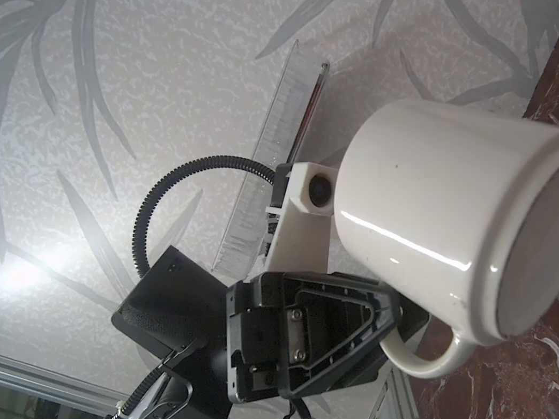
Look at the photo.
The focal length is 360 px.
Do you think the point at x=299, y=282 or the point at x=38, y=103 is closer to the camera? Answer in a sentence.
The point at x=299, y=282 sits closer.
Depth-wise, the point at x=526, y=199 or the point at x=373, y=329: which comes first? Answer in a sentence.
Pretty sure it's the point at x=526, y=199.
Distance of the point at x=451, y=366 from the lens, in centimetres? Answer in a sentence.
The depth is 14.0 centimetres.
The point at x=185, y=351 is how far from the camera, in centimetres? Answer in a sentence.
I'd estimate 28.2 centimetres.
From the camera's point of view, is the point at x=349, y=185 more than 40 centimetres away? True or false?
False.
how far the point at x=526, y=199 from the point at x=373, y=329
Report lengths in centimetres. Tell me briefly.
Roughly 9.9 centimetres in a straight line.
